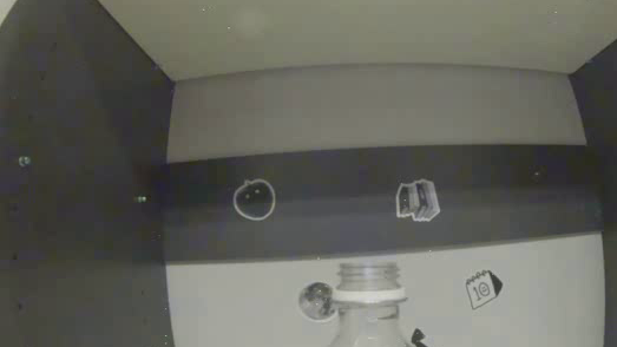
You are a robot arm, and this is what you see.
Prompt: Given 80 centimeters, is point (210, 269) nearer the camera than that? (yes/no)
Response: Yes.

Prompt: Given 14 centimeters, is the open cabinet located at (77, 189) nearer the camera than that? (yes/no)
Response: No.

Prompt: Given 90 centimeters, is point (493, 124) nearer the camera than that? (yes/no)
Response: Yes.

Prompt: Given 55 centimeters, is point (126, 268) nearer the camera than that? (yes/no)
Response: Yes.

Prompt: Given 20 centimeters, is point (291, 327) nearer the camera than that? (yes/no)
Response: No.

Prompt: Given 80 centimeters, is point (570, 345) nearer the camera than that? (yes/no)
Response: Yes.

